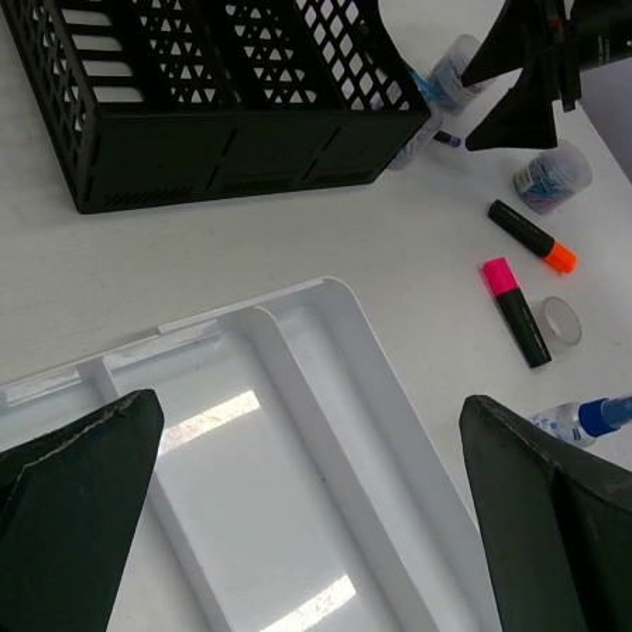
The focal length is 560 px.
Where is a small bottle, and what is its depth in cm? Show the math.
Pixel: (579, 423)
Opposite edges: (590, 402), (596, 439)
Size in the image = √((596 − 590)² + (439 − 402)²) = 37 px
Real size ≈ 2.5 cm
Distance from the camera = focal length × real size ÷ size in the image = 560 × 2.5 ÷ 37 = 37.8 cm
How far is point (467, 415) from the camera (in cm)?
14.6
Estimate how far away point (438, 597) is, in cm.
36.3
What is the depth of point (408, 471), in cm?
37.9
